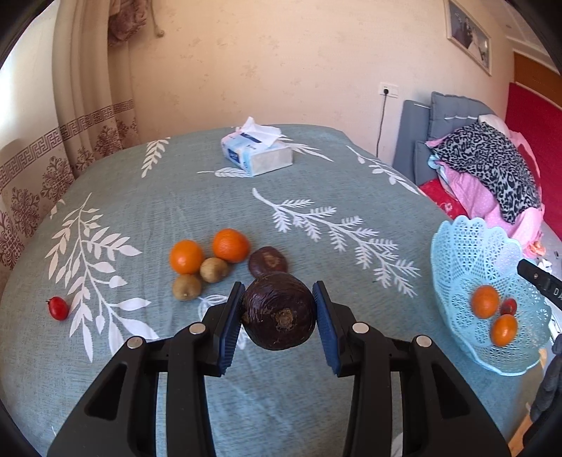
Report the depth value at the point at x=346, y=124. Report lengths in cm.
119.8 centimeters
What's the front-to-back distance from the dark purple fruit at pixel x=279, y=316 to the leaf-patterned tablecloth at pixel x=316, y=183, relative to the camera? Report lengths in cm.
26.1 centimeters
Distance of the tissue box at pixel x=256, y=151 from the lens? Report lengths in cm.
34.7 centimeters
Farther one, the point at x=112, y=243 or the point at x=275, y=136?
the point at x=275, y=136
